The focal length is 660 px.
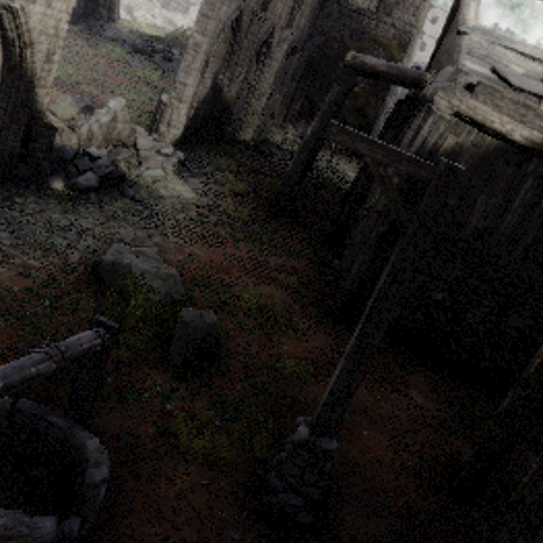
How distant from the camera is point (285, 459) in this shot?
8.02 m

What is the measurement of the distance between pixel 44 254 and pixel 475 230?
8550 mm

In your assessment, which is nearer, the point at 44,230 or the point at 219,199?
the point at 44,230

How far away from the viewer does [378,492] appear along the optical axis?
929 centimetres

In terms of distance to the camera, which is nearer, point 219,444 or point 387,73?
point 219,444

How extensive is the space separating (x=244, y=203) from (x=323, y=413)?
1173 centimetres

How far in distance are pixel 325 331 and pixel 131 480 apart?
6.40 metres

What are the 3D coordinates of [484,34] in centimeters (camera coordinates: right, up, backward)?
(474, 517, -1472)

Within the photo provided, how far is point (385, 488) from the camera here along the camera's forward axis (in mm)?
9418

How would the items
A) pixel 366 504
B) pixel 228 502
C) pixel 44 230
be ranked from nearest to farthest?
pixel 228 502, pixel 366 504, pixel 44 230

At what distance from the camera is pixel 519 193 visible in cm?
1356

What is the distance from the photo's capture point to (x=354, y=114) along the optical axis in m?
35.2

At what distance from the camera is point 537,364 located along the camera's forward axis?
8933 mm

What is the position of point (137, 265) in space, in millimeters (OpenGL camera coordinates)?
(-2327, 66, -11878)

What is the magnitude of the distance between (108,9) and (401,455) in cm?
3912

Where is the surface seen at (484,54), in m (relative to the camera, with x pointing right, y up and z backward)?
(4.59, 4.56, -14.22)

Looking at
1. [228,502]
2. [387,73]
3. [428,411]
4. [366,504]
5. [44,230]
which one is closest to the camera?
[228,502]

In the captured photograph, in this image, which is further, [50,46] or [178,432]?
[50,46]

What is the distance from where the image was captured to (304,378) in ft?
37.5

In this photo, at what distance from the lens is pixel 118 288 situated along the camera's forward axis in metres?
11.5

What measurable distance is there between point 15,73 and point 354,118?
24182mm

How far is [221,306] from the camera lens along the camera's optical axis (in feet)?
41.3

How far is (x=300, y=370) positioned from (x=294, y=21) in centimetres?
1963
